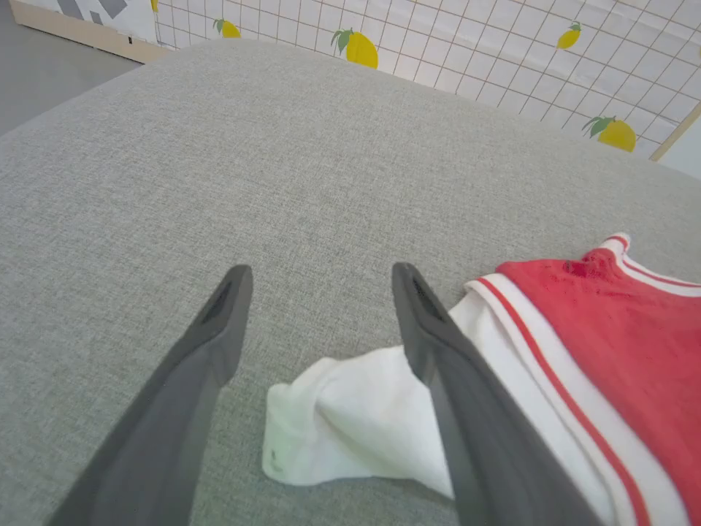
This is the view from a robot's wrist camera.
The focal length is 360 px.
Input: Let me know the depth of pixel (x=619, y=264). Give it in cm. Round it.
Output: 19 centimeters
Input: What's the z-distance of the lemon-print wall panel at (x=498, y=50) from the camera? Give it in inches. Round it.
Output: 29 inches
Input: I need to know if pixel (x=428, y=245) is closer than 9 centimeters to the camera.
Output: no
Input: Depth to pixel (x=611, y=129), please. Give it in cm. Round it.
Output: 79 centimeters
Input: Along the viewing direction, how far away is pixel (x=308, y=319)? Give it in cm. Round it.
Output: 15 centimeters
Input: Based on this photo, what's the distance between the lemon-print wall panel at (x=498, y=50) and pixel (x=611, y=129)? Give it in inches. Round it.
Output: 12 inches
